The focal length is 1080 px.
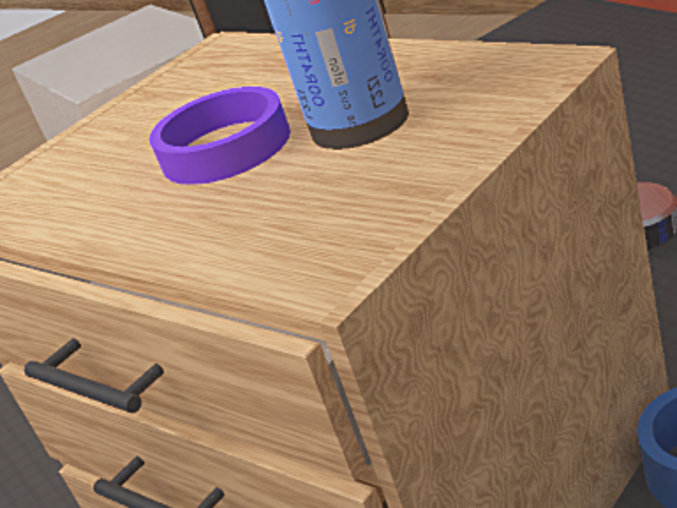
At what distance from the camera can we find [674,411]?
0.83m

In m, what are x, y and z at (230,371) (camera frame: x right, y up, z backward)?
(-0.060, -0.065, -0.606)

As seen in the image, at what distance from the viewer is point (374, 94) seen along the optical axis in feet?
2.24

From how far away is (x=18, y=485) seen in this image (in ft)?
3.48

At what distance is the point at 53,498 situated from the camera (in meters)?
1.03

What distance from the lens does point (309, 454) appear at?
606 mm

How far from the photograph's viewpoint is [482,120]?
0.68m

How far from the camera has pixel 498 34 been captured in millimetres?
1653

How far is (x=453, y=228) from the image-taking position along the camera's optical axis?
0.60m

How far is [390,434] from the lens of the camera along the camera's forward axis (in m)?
0.58
